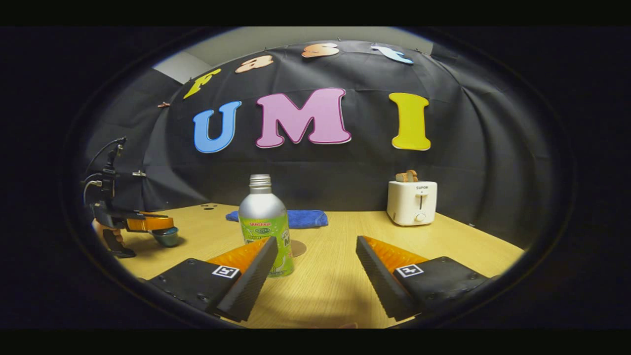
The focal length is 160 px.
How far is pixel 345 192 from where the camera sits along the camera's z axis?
611 mm

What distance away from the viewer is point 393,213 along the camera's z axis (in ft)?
1.423

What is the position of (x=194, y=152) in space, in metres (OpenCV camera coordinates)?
(-0.682, -0.164, 0.688)

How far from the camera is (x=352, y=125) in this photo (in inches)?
22.34

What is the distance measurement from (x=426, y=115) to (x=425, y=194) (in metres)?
0.427

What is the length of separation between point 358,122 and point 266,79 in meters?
0.501

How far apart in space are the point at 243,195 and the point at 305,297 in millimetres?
624

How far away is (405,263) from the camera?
82 millimetres

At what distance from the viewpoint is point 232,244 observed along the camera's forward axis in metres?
0.302

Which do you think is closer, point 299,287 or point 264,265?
point 264,265

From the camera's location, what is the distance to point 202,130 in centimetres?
65.4

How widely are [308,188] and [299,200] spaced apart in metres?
0.067

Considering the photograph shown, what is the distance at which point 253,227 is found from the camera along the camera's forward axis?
0.180 meters

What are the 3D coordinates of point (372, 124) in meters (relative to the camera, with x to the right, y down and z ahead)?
(0.221, -0.235, 0.554)

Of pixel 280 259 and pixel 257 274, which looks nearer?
pixel 257 274

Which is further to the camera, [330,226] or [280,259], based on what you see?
[330,226]

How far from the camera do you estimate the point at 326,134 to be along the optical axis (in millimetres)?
587
